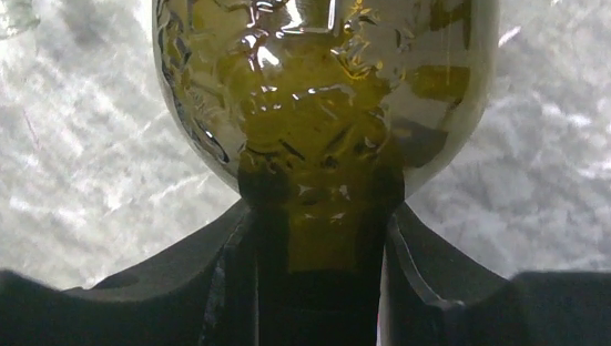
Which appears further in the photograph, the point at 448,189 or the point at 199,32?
the point at 448,189

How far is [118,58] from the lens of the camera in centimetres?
20.8

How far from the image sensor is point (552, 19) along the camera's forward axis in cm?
16.3

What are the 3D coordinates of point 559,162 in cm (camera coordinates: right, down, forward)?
(9.7, -0.4, 17.7)

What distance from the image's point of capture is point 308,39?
83mm

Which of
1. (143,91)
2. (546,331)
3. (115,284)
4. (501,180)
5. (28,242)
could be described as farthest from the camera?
(28,242)

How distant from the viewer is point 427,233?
0.333 feet

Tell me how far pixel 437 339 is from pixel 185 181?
17.9cm

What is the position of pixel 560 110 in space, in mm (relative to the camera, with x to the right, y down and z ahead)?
(95, -23, 171)

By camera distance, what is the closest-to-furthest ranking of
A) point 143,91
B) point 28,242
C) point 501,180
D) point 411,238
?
point 411,238 < point 501,180 < point 143,91 < point 28,242

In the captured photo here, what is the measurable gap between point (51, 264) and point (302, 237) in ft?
0.625

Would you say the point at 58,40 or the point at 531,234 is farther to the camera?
the point at 58,40

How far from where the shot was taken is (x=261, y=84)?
90 mm

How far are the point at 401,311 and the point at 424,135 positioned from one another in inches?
1.26

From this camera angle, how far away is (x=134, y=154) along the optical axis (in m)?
0.220

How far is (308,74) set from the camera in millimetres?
85

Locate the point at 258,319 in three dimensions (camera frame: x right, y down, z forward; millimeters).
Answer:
(-10, 34, 115)

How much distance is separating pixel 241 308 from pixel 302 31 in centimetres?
5.6

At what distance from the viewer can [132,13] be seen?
200mm

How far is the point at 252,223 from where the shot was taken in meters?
0.113

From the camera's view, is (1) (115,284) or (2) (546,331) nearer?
(2) (546,331)

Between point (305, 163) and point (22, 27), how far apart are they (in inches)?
5.55

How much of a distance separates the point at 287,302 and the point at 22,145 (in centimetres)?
18.0
